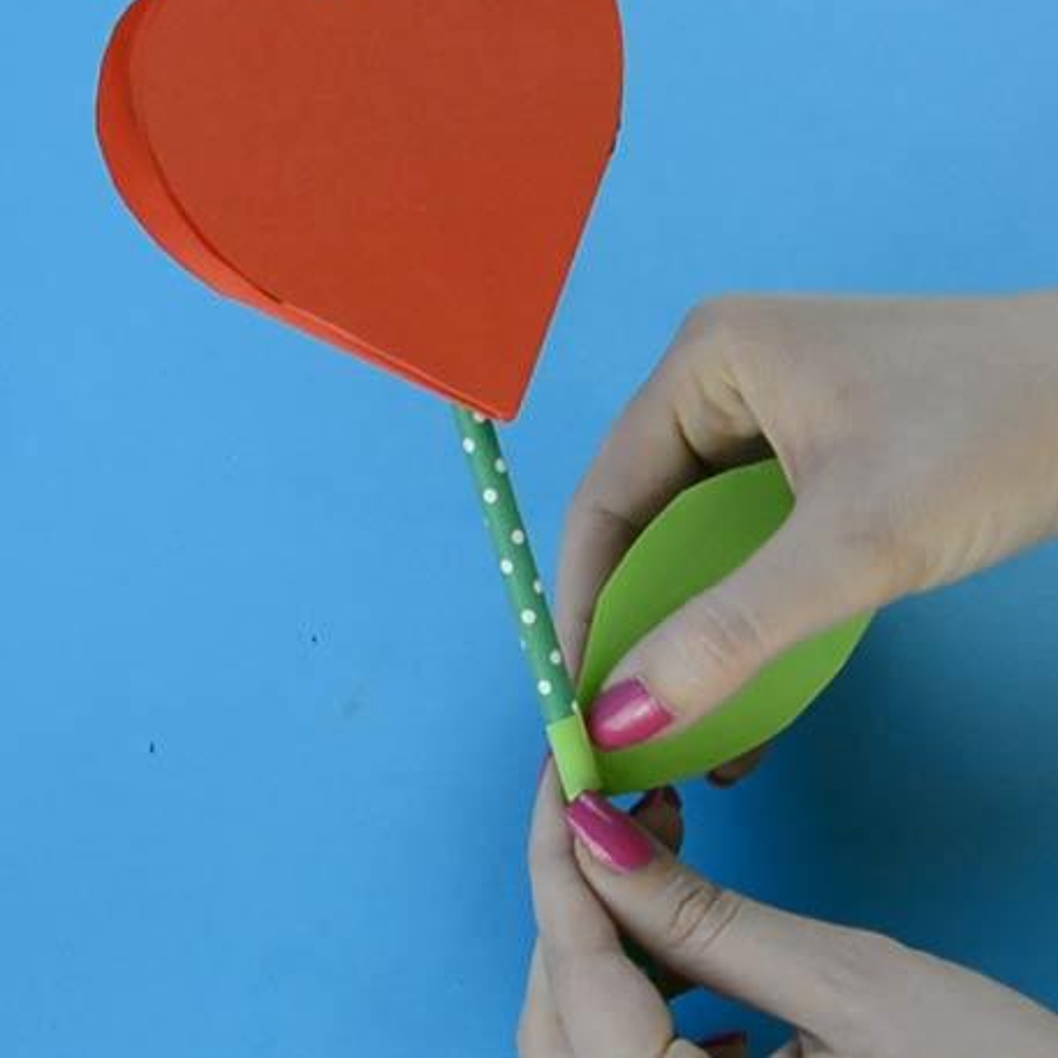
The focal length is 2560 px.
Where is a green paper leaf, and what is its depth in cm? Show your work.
Position in the image: (677, 582)
Opposite edges: (686, 779), (728, 473)
Size in pixels = √((728 - 686)² + (779 - 473)²) = 309 px
True size ≈ 5.3 cm
Distance from the camera = focal length × true size / size in pixels = 2560 × 5.3 / 309 = 43.9 cm
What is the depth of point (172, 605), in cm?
49.6
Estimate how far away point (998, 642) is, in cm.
48.4
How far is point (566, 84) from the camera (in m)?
0.39
